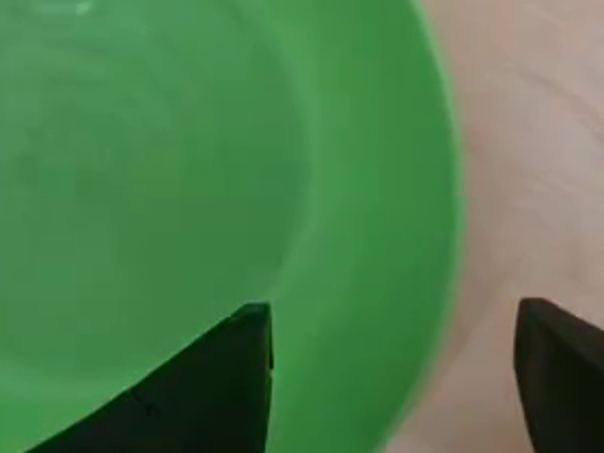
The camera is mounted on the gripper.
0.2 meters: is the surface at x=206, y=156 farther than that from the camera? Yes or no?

no

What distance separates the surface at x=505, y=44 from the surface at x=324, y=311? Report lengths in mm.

Around 62 millimeters, point to point.

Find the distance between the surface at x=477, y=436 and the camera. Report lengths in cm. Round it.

The camera is 15 centimeters from the surface at x=477, y=436.

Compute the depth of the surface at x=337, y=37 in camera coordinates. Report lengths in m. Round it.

It's about 0.12 meters away.

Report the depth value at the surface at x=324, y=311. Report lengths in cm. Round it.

It's roughly 14 centimeters from the lens.

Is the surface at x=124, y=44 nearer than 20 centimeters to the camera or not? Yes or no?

yes

